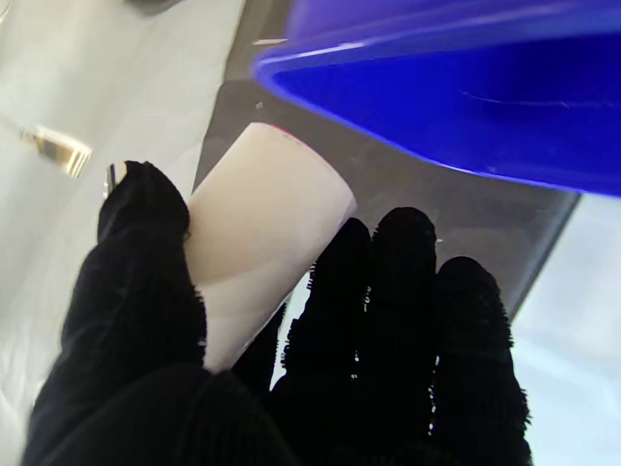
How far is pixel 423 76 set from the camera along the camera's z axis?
0.228m

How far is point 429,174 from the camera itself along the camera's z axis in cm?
28.8

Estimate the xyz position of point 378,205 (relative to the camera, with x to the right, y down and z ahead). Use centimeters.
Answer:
(5.7, -2.3, 30.6)

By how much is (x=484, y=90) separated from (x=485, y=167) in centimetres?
5.8

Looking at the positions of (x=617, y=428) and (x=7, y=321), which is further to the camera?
(x=7, y=321)

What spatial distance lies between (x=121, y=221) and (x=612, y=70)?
0.274 meters

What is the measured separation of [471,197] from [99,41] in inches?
28.69

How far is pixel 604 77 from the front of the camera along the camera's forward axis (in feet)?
0.723

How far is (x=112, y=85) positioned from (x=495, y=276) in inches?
27.48

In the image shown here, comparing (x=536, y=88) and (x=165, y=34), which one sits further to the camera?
(x=165, y=34)

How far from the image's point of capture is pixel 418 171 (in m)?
0.294

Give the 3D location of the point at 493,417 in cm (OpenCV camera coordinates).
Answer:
(4.4, 4.5, 8.8)

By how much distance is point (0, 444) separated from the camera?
0.612 m

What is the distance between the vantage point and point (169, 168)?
0.463 meters

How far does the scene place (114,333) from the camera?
58 mm

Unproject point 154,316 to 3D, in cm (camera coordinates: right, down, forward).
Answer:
(-2.9, 1.5, 6.2)

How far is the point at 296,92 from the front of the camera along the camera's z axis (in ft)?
0.553

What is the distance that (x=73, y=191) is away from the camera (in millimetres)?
639

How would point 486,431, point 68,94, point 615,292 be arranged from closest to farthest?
point 486,431 → point 615,292 → point 68,94

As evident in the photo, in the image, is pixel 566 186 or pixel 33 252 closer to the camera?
pixel 566 186

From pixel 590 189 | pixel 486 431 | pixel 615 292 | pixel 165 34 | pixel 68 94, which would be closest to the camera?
pixel 486 431

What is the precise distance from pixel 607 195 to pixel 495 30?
0.170 m

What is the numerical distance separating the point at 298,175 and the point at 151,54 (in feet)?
1.997
